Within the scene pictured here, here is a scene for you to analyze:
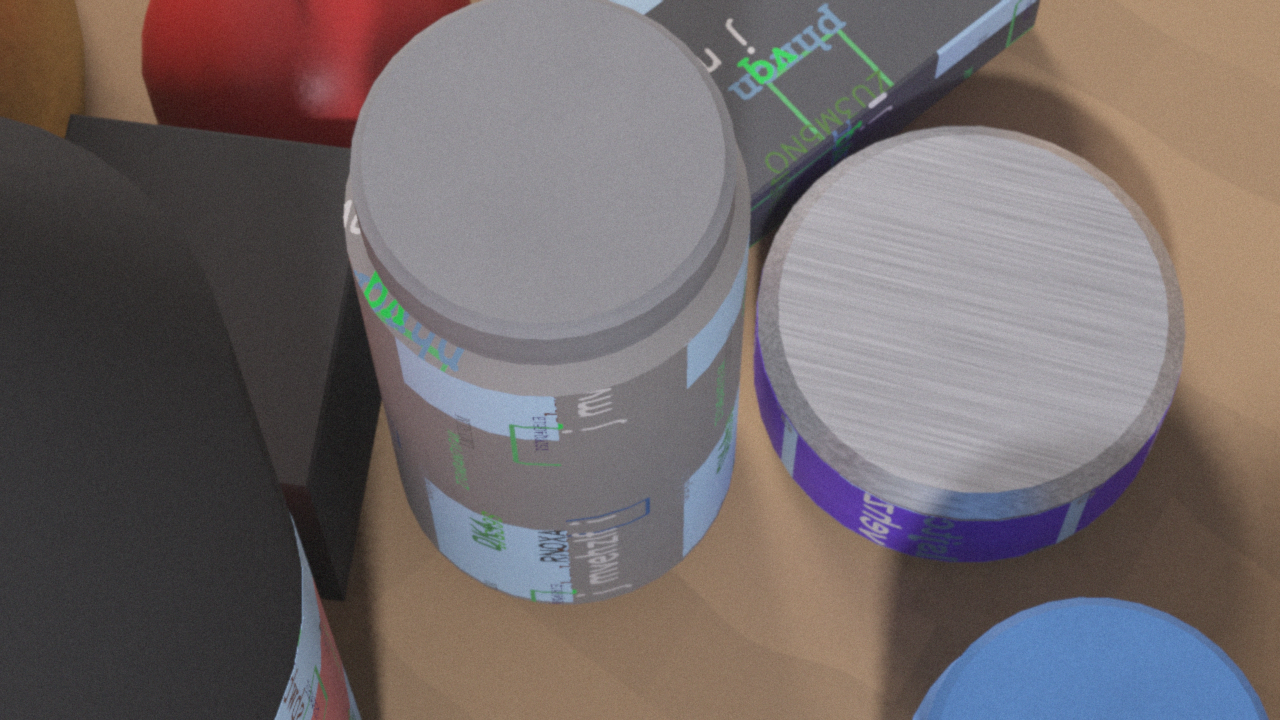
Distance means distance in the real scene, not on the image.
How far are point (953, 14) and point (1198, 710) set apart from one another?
0.620 feet

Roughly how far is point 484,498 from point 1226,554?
6.30 inches

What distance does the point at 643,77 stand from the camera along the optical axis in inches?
19.64

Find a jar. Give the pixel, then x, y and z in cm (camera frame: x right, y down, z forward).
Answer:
(553, 291), at (-1.4, -1.1, 48.4)

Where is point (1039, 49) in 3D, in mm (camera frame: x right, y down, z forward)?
(87, -68, 657)

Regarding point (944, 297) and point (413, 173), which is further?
point (944, 297)

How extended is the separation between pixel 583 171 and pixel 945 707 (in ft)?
0.349

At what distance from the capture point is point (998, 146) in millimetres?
610

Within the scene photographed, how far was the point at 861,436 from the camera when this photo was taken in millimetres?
586

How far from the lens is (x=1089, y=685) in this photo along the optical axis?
19.66 inches

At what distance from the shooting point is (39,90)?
607 millimetres

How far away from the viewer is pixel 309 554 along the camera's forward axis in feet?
1.915

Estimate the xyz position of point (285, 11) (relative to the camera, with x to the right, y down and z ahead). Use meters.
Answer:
(-0.069, -0.068, 0.590)

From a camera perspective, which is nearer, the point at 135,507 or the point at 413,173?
the point at 135,507

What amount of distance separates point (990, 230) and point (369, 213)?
16.0cm

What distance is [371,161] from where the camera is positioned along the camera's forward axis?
0.493 metres

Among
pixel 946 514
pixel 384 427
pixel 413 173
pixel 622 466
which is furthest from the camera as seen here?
pixel 384 427

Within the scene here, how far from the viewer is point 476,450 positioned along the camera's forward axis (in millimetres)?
530
